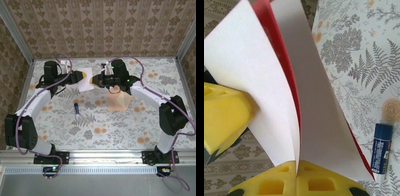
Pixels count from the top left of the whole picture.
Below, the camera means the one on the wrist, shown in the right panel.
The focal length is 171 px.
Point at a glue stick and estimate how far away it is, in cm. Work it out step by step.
Position in the image: (381, 147)
Opposite edges: (377, 181), (384, 123)
Size in pixels = √((384 - 377)² + (181 - 123)²) = 58 px
Actual size ≈ 10.2 cm
Depth = focal length × actual size / size in pixels = 171 × 10.2 / 58 = 30.1 cm
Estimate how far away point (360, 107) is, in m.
0.352
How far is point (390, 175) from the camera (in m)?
0.283
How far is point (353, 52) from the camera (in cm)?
38.3
